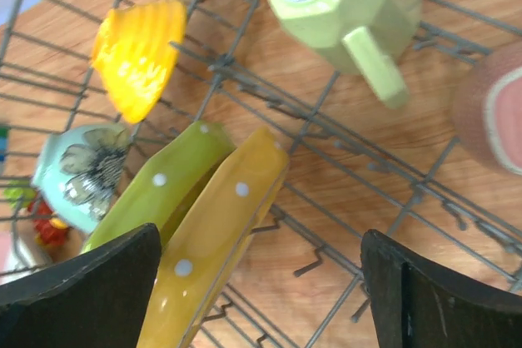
[INFO] the yellow dotted plate at (215, 226) vs the lime-green dotted plate at (161, 187) closer to fingers: The yellow dotted plate.
[INFO] L/R offset to the flowered teal mug at (82, 171): 166 mm left.
[INFO] the yellow bowl at (136, 50) side relative to gripper (left/right): Left.
[INFO] fingertip plane to the yellow bowl at (136, 50): 199 mm.
